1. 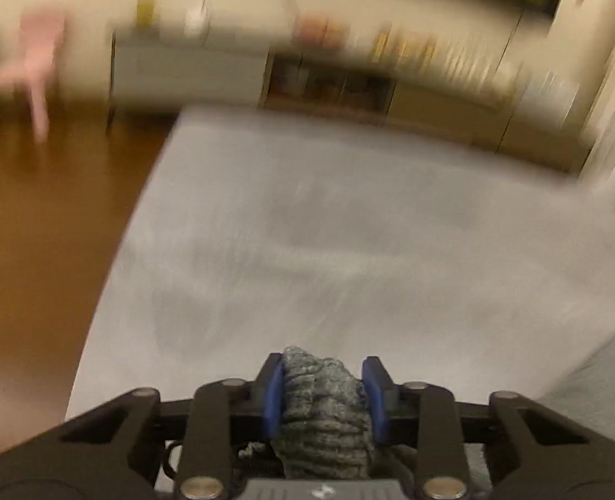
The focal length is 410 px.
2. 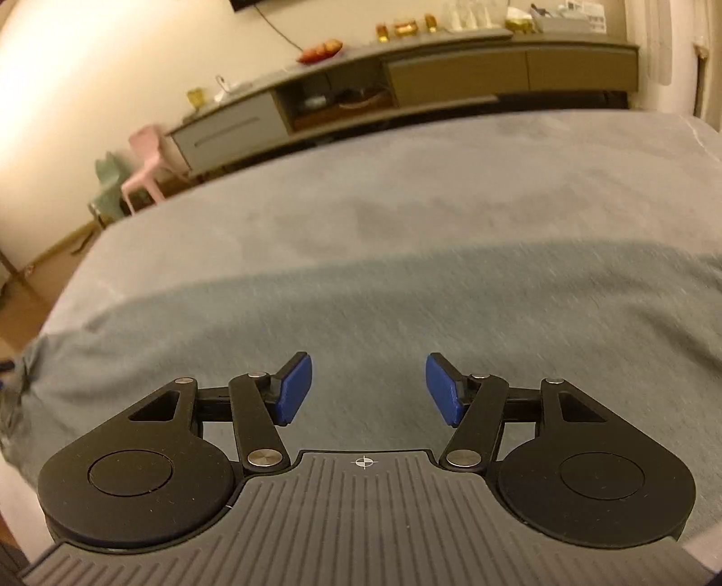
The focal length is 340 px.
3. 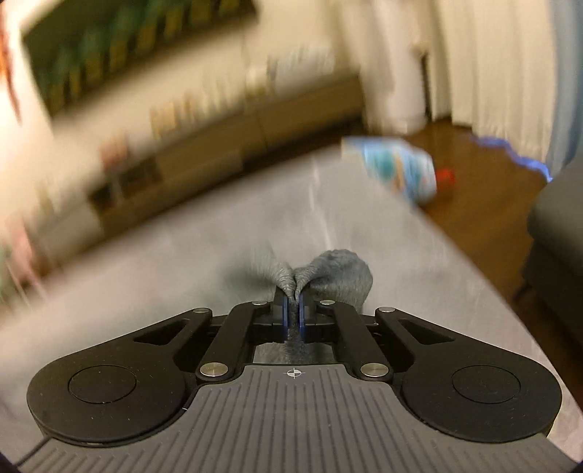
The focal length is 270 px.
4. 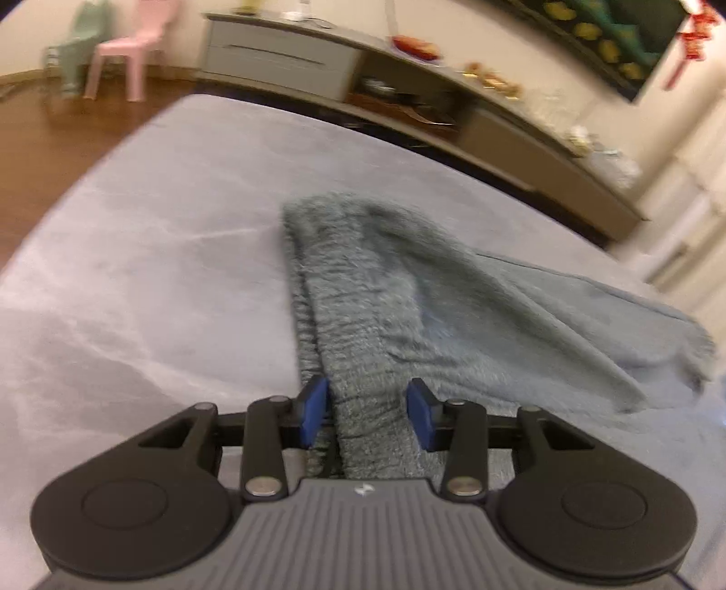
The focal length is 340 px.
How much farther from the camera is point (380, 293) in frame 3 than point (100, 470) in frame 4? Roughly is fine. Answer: 7 inches
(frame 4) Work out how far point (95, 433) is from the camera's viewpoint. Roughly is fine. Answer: 4 inches
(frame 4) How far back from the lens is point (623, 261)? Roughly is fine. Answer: 60 inches
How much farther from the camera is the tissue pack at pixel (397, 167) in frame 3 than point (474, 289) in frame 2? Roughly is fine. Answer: 25 inches
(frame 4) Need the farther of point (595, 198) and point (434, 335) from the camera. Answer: point (595, 198)
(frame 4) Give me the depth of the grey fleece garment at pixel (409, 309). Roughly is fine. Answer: 7 inches
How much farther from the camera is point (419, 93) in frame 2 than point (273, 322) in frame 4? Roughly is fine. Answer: 39 inches
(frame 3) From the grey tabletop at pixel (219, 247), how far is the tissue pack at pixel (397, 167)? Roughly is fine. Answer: 27 inches
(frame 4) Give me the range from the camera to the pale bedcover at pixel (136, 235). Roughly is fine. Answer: 6 inches
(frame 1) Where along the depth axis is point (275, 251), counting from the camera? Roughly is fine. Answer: 14 inches
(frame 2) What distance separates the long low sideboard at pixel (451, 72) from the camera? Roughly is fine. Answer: 42 inches
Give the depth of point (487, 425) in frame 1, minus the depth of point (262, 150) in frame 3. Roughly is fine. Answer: -49 inches
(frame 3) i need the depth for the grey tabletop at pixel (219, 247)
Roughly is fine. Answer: 14 inches
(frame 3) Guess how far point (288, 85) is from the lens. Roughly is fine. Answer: 51 inches
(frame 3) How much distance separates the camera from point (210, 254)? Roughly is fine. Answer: 14 inches
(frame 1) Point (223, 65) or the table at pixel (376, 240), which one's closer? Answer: the table at pixel (376, 240)
